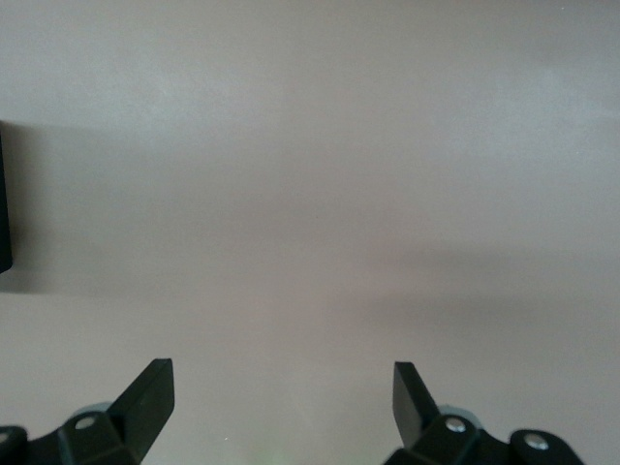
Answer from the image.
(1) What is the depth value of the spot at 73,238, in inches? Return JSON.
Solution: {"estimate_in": 22.2}
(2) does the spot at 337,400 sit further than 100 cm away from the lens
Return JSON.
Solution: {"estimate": false}
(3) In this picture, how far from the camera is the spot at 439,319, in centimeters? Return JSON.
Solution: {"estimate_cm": 58.5}
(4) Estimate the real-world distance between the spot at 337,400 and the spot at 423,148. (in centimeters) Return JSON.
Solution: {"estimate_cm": 42.1}
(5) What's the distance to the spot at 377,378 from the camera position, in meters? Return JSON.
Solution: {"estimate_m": 0.606}
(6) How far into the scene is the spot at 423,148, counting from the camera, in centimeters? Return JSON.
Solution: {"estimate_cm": 53.5}
